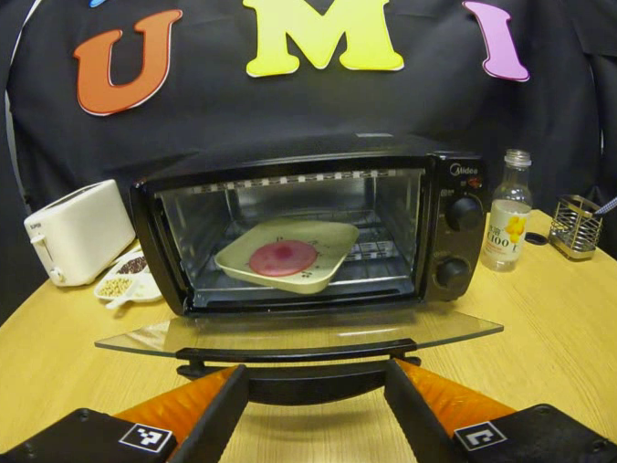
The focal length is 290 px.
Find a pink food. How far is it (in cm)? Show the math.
Location: (283, 256)
Edges: (250, 258), (316, 258)
Span in the image = 316 − 250 = 66 px
Physical span ≈ 7.5 cm
Distance from the camera = focal length × physical span ÷ span in the image = 290 × 7.5 ÷ 66 = 33.0 cm
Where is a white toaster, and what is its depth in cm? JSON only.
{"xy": [80, 231], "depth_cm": 36.9}
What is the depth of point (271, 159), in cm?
23.0
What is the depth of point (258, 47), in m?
0.469
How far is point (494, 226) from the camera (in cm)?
34.3
